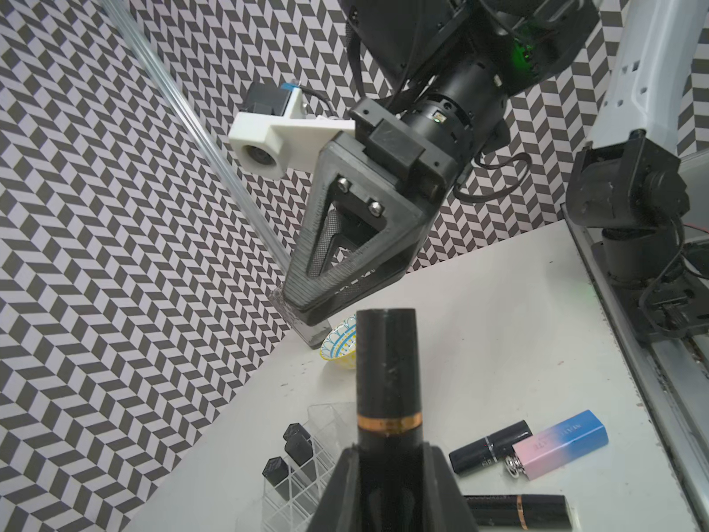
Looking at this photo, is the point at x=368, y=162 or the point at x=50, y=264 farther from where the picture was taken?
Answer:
point at x=50, y=264
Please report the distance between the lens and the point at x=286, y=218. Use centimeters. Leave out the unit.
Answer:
86.4
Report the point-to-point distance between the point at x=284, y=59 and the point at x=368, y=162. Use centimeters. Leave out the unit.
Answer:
63.0
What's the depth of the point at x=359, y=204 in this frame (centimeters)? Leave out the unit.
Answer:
16.8
